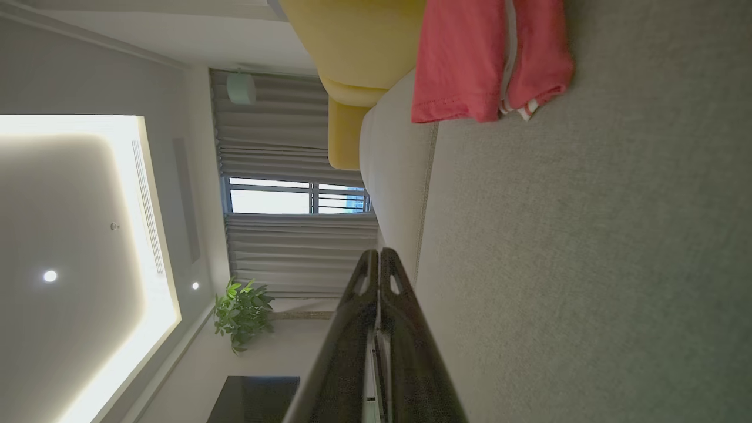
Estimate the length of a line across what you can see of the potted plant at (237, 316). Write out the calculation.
Actual span ≈ 74.4 cm
Endpoints: (219, 334), (266, 289)
Span in pixels = √((266 − 219)² + (334 − 289)²) = 65 px
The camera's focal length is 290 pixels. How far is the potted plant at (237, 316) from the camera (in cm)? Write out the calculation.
Depth = focal length × actual span / span in pixels = 290 × 74.4 / 65 = 331.9 cm
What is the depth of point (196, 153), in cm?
339.1
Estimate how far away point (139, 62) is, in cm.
246.6
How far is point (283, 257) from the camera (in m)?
4.05
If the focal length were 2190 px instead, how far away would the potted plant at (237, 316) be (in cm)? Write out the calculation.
Depth = focal length × actual span / span in pixels = 2190 × 74.4 / 65 = 2506.7 cm
